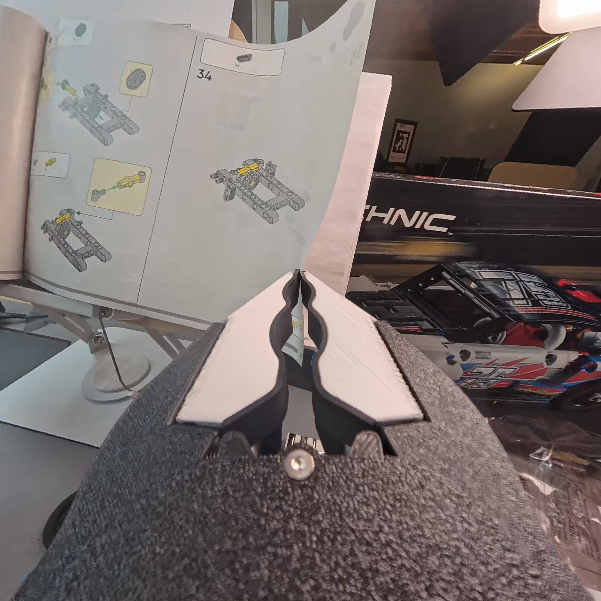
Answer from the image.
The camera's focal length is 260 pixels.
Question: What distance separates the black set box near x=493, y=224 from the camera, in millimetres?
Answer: ~187 millimetres

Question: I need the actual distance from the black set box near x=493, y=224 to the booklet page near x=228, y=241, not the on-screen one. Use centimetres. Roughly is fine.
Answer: ~19 centimetres

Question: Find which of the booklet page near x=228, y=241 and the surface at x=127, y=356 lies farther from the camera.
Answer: the surface at x=127, y=356

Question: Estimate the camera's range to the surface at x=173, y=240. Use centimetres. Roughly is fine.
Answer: ~18 centimetres

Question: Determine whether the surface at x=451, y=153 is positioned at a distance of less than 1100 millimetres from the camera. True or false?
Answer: false

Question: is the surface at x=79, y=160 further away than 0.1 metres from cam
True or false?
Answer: true

